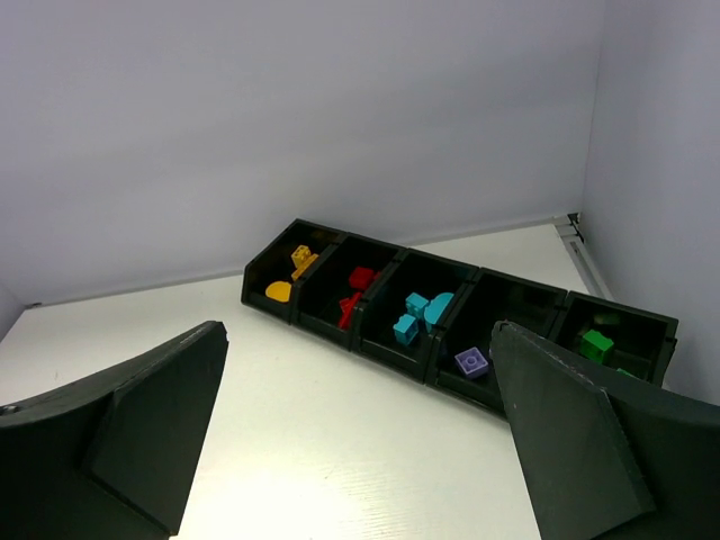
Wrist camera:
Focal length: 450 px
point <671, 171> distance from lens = 0.49 meters
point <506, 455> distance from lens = 0.51 meters
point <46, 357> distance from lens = 0.82 meters
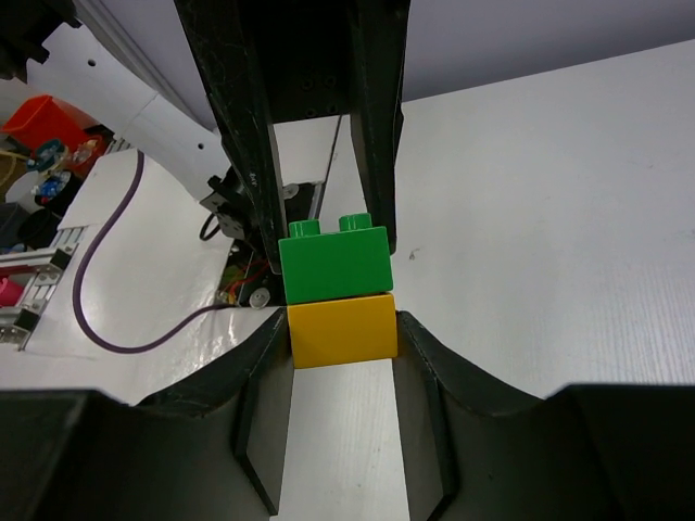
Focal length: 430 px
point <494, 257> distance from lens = 0.46 meters
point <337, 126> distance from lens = 0.68 meters
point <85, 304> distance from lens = 0.68 meters
